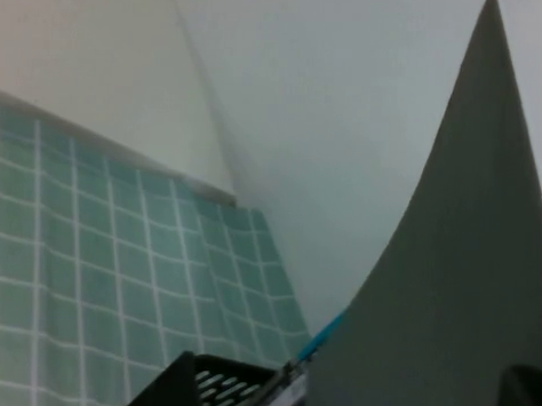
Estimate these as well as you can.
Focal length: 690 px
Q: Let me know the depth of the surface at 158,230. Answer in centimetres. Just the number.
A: 75.8
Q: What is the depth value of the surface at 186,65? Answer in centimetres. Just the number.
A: 107.5
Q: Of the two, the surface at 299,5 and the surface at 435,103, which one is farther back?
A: surface at 299,5
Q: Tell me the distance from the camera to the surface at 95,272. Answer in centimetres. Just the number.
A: 64.5
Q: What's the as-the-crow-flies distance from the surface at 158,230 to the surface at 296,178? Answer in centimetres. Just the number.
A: 18.8
